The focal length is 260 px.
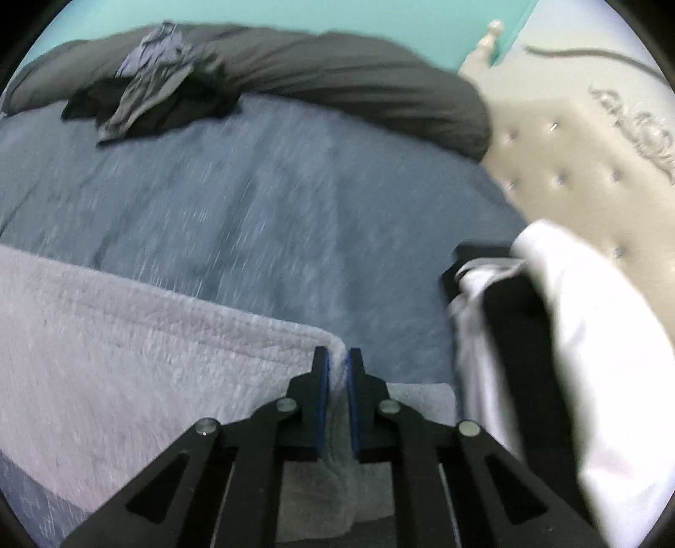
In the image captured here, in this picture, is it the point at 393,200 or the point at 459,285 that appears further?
the point at 393,200

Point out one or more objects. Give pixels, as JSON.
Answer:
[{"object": "beige tufted headboard", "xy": [591, 169]}]

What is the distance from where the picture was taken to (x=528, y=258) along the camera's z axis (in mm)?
143

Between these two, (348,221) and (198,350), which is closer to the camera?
(198,350)

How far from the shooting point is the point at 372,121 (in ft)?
1.640

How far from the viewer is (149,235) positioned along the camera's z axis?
0.538 ft

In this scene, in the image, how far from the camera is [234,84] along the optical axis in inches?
12.75

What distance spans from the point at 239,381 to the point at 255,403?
0.015 metres

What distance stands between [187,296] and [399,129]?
581mm

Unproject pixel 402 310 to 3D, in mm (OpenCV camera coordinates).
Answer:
(52, 18, 202)

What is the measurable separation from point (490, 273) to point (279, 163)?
0.257 metres

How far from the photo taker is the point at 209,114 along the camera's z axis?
308 millimetres

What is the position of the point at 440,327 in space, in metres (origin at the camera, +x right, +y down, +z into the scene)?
(0.088, 0.034, 0.205)

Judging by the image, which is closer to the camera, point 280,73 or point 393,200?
point 393,200

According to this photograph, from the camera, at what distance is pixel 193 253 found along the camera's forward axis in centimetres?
17.0

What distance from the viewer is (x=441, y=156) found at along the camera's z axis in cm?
49.6

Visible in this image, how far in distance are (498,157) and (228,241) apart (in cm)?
67.4

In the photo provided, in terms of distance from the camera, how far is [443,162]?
478mm
